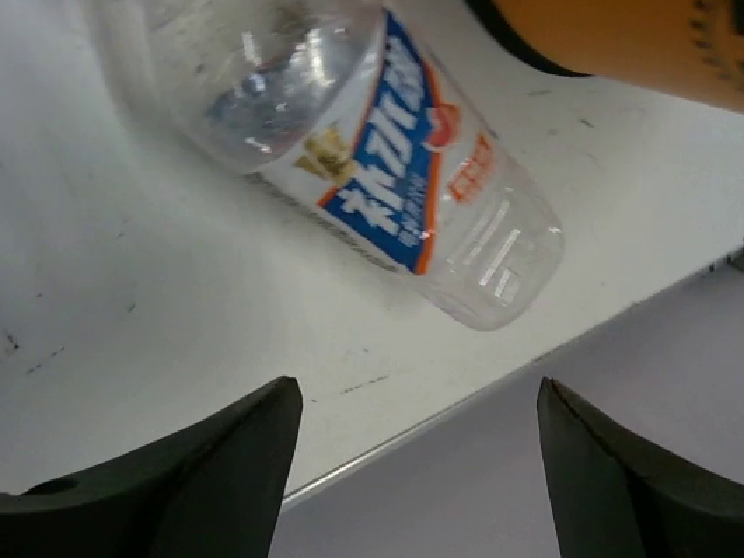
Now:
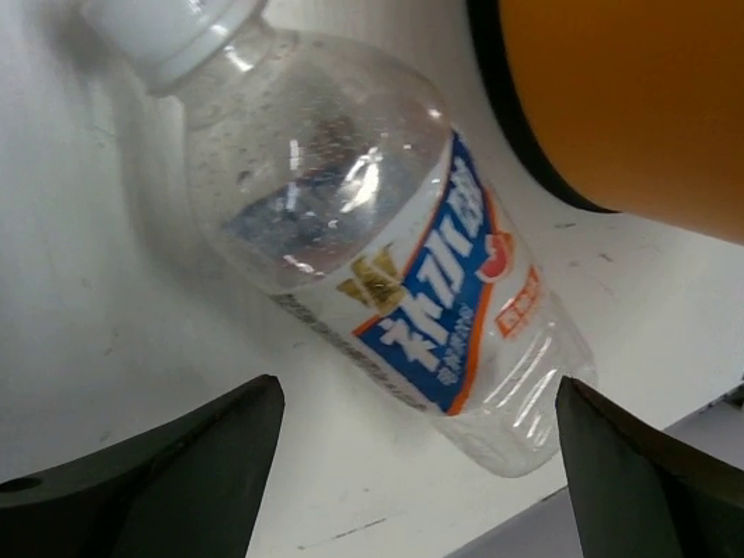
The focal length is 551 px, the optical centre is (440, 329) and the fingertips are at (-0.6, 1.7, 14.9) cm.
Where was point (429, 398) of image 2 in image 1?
[396, 260]
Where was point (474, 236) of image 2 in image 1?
[416, 109]
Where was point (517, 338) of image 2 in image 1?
[472, 203]
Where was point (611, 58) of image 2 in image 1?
out of view
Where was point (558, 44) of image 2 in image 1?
out of view
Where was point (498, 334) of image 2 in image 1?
[452, 199]
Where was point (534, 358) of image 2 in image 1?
[492, 220]
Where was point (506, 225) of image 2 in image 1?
[452, 97]
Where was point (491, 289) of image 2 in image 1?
[439, 158]
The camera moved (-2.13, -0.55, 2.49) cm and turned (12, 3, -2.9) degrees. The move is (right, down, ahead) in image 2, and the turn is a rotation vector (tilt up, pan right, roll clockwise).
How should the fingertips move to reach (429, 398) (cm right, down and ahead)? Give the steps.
Same point in image 1: (396, 260)
Lens distortion: small
Corrected for the turn = (396, 260) rotated by (-12, -3, 2.9) degrees = (368, 373)
Shift in x = 368 − 429 = -61 px
Pixels from centre = 368 − 440 = -72 px
Depth = (focal length × move right − pixels from centre × move ahead) / shift = (551 × (-2.13) − (-72) × 2.49) / (-61) = (-1173.63 − (-179.28)) / (-61) = -994.35 / (-61) = 16.3 cm
Right of the camera = (x − centre x) × depth / focal length = (429 − 440) × 16.3 / 551 = -0.3 cm
Down from the camera = (y − centre y) × depth / focal length = (398 − 329) × 16.3 / 551 = 2.0 cm
From the fingertips = (right, down, depth) − fingertips = (-0.3, 2.0, 16.3) − (-0.6, 1.7, 14.9) = (0.3, 0.3, 1.4) cm
Between the fingers? maybe
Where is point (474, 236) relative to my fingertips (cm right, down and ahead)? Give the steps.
Same point in image 1: (416, 109)
Lens distortion: small
Corrected for the turn = (416, 109) rotated by (-12, -3, 2.9) degrees = (397, 232)
Shift in x = 397 − 474 = -77 px
Pixels from centre = 397 − 440 = -43 px
Depth = (focal length × move right − pixels from centre × move ahead) / shift = (551 × (-2.13) − (-43) × 2.49) / (-77) = (-1173.63 − (-107.07)) / (-77) = -1066.56 / (-77) = 13.9 cm
Right of the camera = (x − centre x) × depth / focal length = (474 − 440) × 13.9 / 551 = 0.9 cm
Down from the camera = (y − centre y) × depth / focal length = (236 − 329) × 13.9 / 551 = -2.3 cm
From the fingertips = (right, down, depth) − fingertips = (0.9, -2.3, 13.9) − (-0.6, 1.7, 14.9) = (1.5, -4.0, -1.0) cm
Between the fingers? no
